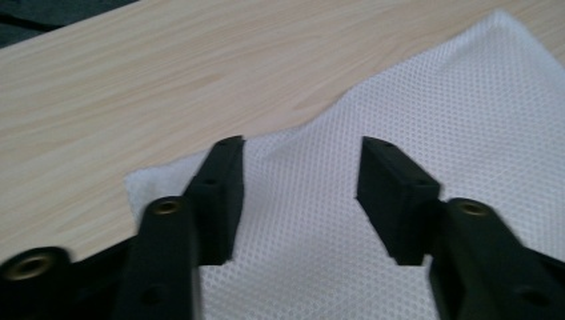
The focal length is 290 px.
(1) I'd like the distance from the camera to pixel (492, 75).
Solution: 22.9 cm
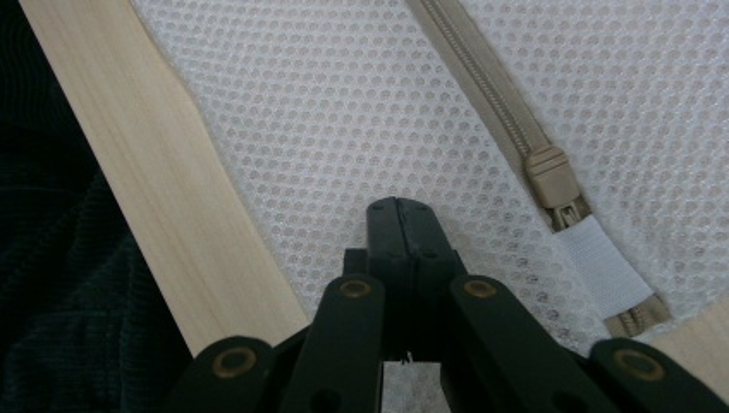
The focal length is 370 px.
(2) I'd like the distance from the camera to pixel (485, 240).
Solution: 10.6 cm
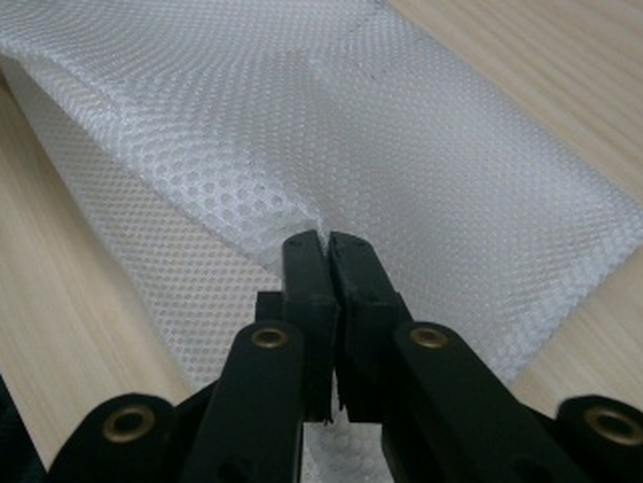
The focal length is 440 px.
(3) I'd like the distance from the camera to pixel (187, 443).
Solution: 6.1 cm
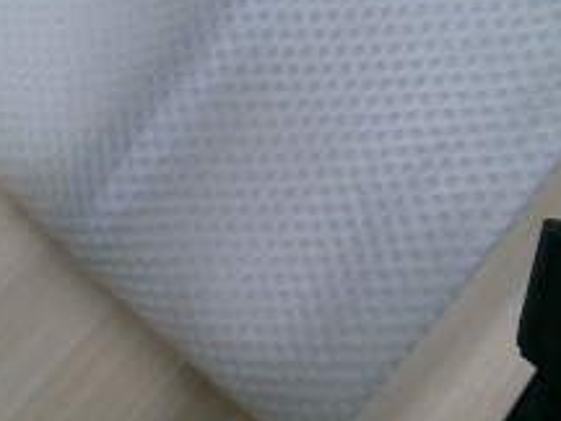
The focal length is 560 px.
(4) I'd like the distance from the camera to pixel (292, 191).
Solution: 14.6 cm
